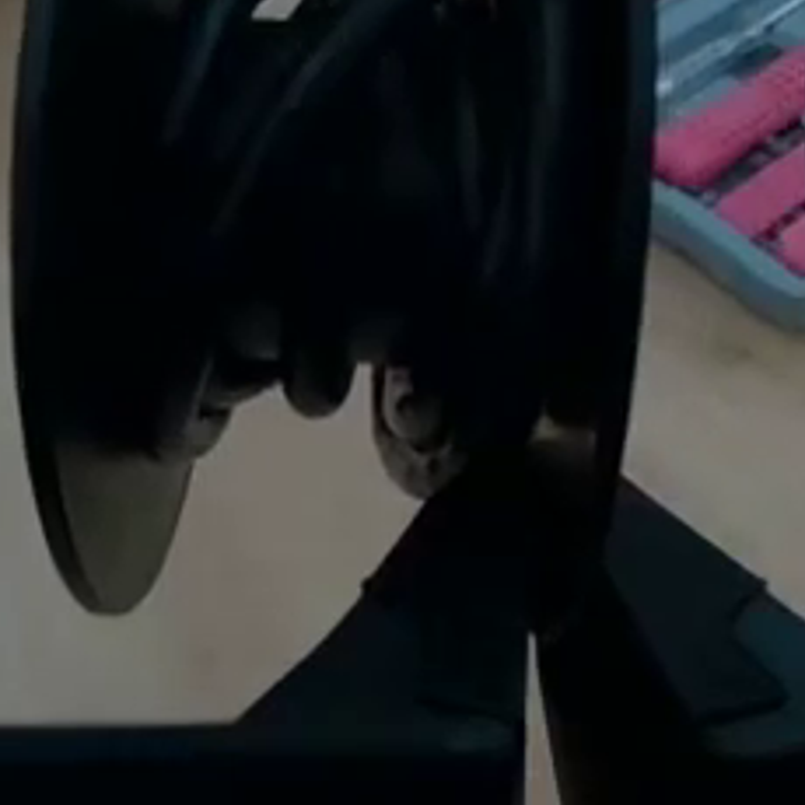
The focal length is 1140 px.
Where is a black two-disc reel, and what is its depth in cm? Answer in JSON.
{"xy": [337, 113], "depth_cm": 9.4}
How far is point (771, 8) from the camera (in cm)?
40.7
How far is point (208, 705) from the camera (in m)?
0.29
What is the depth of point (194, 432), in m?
0.11
